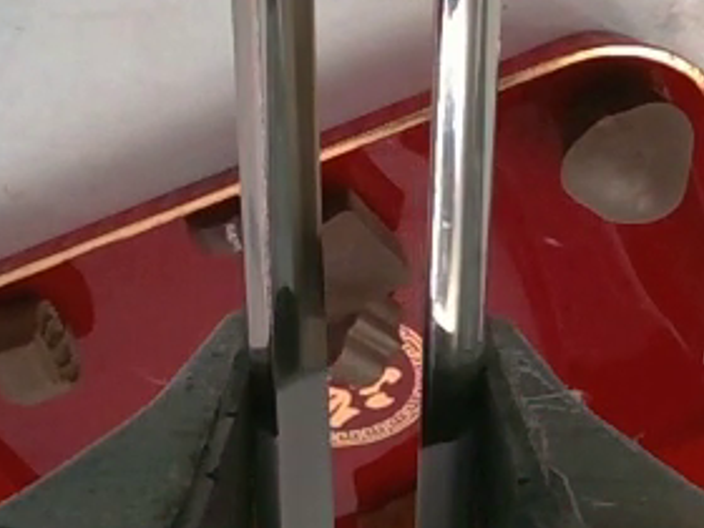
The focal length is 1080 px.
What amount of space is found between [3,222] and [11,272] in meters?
0.014

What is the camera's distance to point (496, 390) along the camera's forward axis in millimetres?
112

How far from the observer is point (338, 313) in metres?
0.274

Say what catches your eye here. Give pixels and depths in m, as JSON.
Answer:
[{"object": "chocolate", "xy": [622, 159], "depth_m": 0.245}]

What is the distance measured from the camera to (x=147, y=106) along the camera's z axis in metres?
0.258

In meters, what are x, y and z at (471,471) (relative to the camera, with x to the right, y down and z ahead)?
(0.013, 0.023, 0.122)

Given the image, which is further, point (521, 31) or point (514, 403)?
point (521, 31)

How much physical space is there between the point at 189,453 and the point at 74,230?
0.641ft

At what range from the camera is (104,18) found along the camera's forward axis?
24.3 cm

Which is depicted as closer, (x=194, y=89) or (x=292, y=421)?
(x=292, y=421)

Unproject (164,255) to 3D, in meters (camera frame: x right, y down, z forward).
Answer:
(-0.049, -0.003, 0.287)

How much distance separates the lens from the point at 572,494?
0.085 m

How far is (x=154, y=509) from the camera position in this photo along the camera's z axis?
83 mm

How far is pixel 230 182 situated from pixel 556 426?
0.572 feet

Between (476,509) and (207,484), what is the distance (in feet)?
0.132

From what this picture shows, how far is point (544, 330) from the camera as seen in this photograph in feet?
1.006

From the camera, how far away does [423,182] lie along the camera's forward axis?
270mm

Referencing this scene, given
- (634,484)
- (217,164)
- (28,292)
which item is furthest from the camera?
(28,292)
